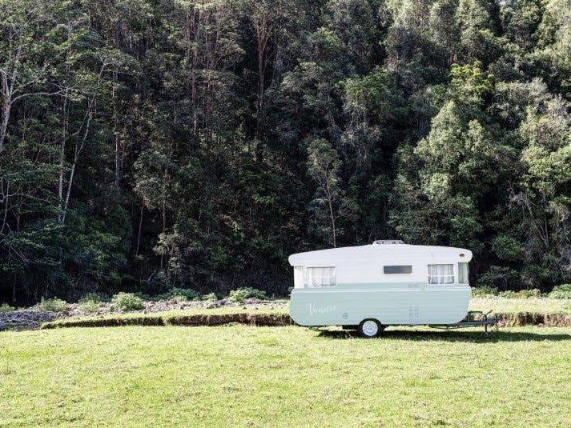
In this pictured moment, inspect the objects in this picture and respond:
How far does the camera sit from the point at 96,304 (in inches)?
886

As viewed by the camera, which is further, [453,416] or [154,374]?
[154,374]

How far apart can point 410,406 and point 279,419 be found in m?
2.06

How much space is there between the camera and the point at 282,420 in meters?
7.98

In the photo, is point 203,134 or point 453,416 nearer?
point 453,416

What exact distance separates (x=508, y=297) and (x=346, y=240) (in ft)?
39.7

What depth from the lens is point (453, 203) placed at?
32586 millimetres

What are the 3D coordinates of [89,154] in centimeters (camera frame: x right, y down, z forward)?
(-1198, -362, 3285)

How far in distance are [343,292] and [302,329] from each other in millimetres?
2765

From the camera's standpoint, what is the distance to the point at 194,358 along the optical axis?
1196 centimetres

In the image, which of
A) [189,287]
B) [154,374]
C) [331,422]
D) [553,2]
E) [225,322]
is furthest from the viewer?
[553,2]

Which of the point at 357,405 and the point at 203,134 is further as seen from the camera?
the point at 203,134

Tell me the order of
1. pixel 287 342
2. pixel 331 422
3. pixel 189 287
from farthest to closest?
1. pixel 189 287
2. pixel 287 342
3. pixel 331 422

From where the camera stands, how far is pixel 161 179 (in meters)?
34.9

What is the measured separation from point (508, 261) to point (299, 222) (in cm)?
1380

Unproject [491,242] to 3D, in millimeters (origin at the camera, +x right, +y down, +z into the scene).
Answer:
(12795, 1792, 33428)

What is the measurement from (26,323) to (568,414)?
17.1 m

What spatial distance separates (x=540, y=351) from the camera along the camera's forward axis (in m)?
12.1

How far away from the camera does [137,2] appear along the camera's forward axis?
120 ft

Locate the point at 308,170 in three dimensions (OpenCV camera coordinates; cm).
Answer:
(156, -290, 3606)

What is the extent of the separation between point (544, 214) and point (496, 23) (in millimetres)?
18973

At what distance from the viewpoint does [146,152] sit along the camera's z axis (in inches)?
1382

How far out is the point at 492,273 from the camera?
31.7 metres
